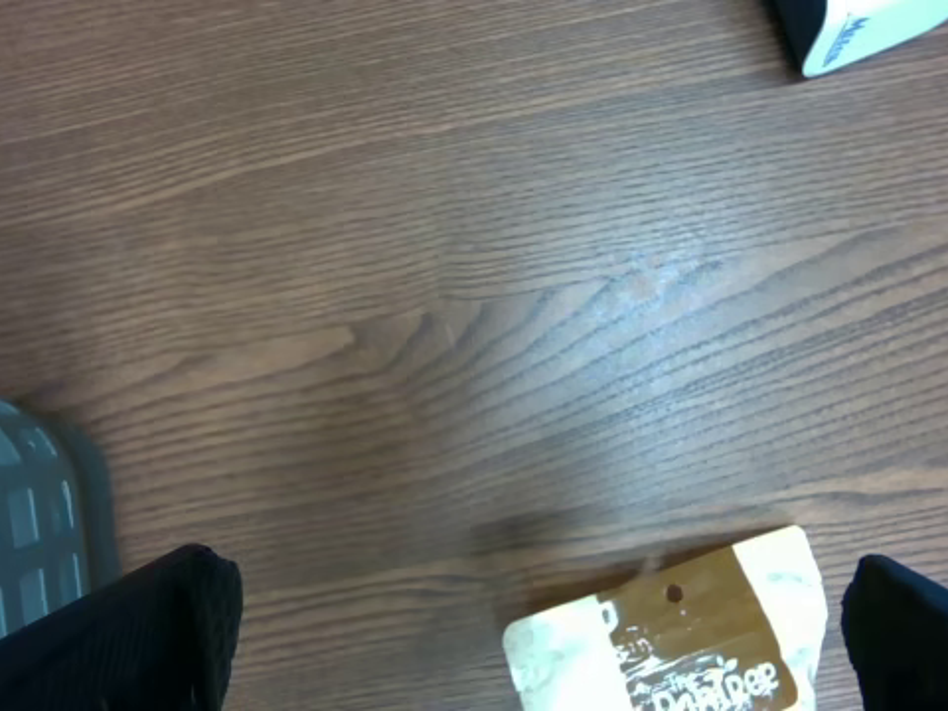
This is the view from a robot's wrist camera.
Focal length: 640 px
tool tip to the grey basket located at 8,552:
23.7 cm
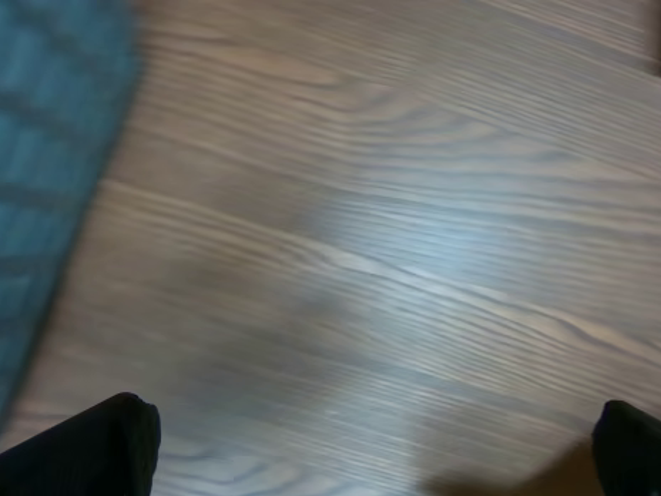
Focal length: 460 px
tool tip to the grey lattice basket located at 26,62:
20.7 cm
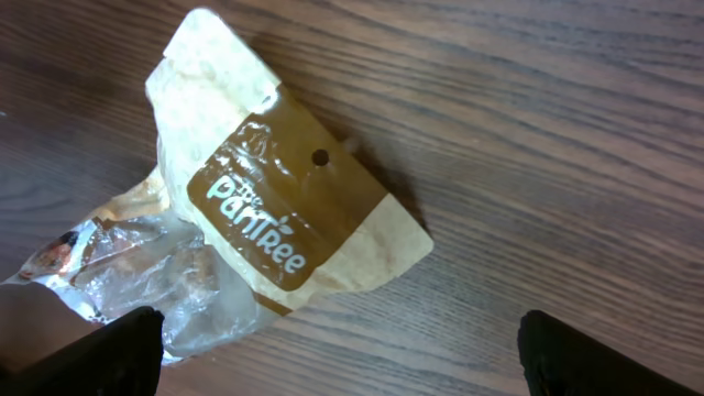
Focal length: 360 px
tool tip to the packet located at 257,227:
7.7 cm
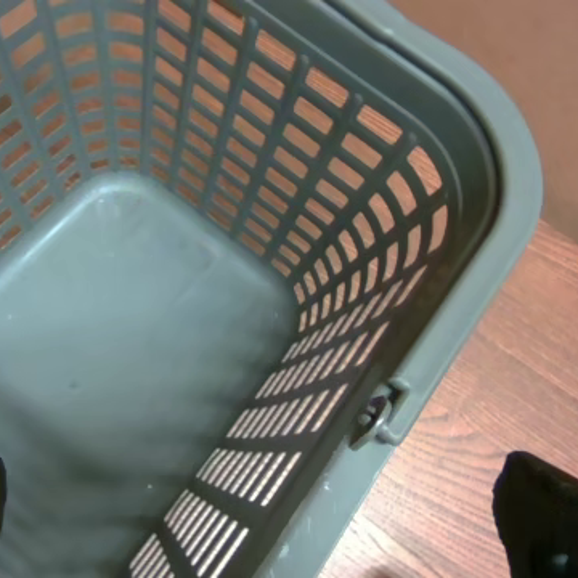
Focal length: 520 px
tool tip to the grey basket located at 130,227:
39.3 cm
